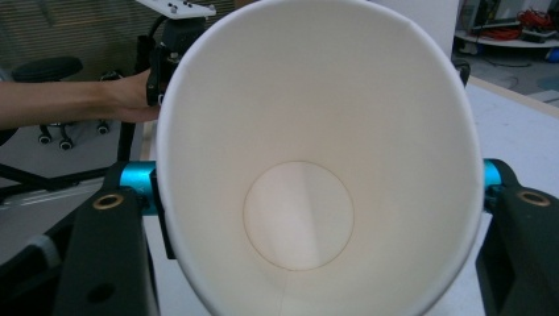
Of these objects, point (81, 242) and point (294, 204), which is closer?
point (81, 242)

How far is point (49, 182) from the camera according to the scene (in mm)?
1323

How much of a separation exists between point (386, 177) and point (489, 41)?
114.77 inches

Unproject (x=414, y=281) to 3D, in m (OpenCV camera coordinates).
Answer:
(0.033, 0.030, 0.069)

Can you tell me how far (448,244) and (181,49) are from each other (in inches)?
13.18

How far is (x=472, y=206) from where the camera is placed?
6.9 cm

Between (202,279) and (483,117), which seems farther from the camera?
(483,117)

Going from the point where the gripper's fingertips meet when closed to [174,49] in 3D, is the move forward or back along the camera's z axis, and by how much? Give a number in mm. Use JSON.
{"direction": "forward", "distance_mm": 209}

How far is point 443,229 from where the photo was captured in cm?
7.2

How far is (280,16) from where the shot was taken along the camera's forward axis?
0.08 meters

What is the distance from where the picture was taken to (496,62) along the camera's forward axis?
233.1 cm

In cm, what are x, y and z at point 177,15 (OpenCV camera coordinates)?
(-11.0, -15.4, 30.8)

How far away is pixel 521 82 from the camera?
2.01 metres

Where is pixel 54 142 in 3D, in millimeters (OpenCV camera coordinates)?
(-1407, -93, 1782)

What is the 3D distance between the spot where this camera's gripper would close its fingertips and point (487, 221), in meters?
0.22

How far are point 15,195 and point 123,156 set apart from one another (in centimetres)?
129.3

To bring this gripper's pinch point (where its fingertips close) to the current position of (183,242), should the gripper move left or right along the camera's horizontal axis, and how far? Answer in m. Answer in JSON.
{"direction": "left", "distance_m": 0.029}

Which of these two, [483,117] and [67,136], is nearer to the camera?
[483,117]

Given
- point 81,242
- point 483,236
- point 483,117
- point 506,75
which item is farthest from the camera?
point 506,75

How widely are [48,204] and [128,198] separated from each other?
154.9 cm

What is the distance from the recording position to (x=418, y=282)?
0.07 m

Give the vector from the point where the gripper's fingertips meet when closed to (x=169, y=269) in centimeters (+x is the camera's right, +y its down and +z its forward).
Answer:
(-9.8, 8.4, 11.9)

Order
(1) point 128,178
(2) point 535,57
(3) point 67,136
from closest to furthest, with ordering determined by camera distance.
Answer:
(1) point 128,178 < (3) point 67,136 < (2) point 535,57

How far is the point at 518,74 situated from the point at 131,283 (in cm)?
281.7

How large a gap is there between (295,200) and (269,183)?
0.01m

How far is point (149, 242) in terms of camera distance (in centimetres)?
25.5

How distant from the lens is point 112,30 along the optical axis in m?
2.42
